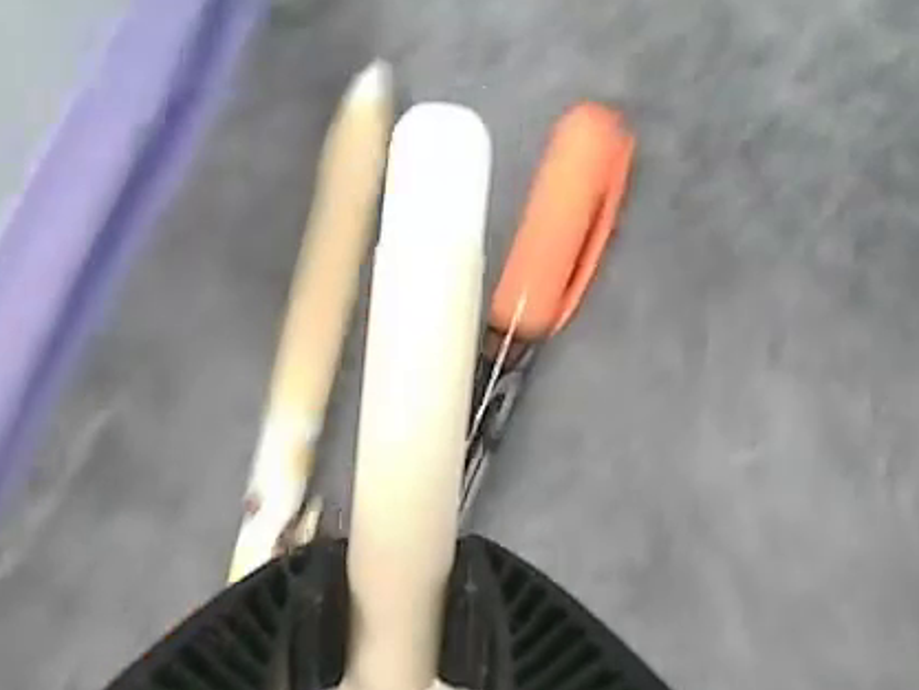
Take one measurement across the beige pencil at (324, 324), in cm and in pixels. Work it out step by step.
Real span ≈ 1.2 cm
Opposite edges: (283, 315), (347, 330)
Span in the image = sqrt((347 - 283)^2 + (330 - 315)^2) = 66 px
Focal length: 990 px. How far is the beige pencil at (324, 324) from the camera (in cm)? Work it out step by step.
Distance = focal length * real span / span in the image = 990 * 1.2 / 66 = 18.0 cm
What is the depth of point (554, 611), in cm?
11.7
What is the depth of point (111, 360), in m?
0.193
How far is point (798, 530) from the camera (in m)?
0.210
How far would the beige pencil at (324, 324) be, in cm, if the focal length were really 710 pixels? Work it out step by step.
Distance = focal length * real span / span in the image = 710 * 1.2 / 66 = 12.9 cm
